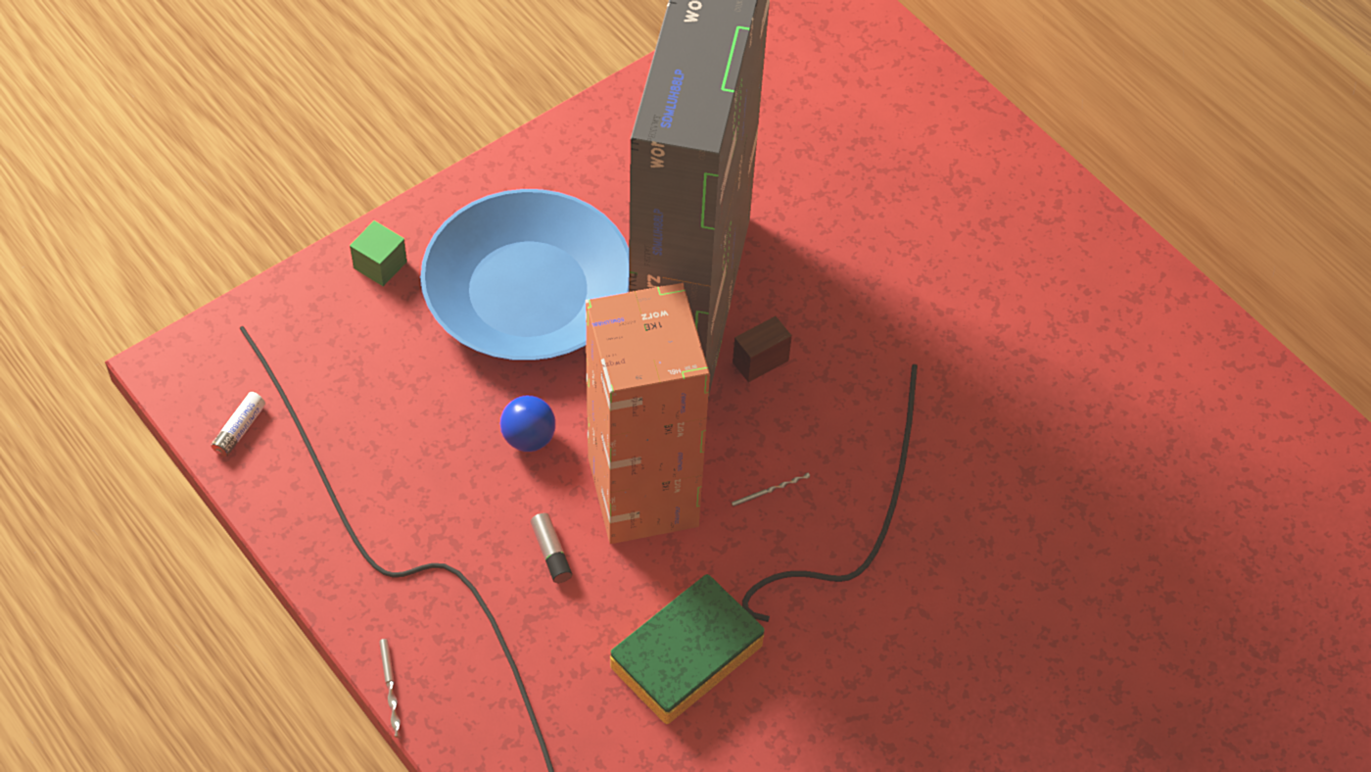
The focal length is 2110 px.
Comparing the point at (927, 24) with the battery at pixel (551, 548), the nearer to the camera is the battery at pixel (551, 548).
The range from the camera to the point at (828, 91) is 5.6 feet.
Measured from the camera, the point at (866, 747) is 4.6 feet away.
The distance between the lens and the point at (1037, 303) is 5.3 feet.
The picture puts the point at (1020, 144) at a depth of 5.6 feet.
The point at (476, 433) appears at a camera distance of 5.0 feet.
From the viewpoint of this photo, the point at (748, 444) is 5.0 feet away.
In the real scene, the point at (927, 24) and the battery at pixel (551, 548) are separated by 1.9 feet, point to point.
